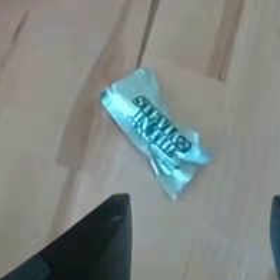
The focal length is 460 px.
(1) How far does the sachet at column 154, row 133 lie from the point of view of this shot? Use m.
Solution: 0.202 m
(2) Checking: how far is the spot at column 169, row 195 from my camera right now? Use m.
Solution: 0.209 m
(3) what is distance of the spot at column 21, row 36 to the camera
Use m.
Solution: 0.204 m
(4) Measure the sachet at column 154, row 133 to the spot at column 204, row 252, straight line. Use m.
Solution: 0.059 m
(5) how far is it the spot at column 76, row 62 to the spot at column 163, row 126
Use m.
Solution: 0.049 m
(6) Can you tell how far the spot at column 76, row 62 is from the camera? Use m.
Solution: 0.208 m
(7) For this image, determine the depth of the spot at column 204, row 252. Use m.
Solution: 0.209 m
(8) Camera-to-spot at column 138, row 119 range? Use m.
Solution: 0.202 m
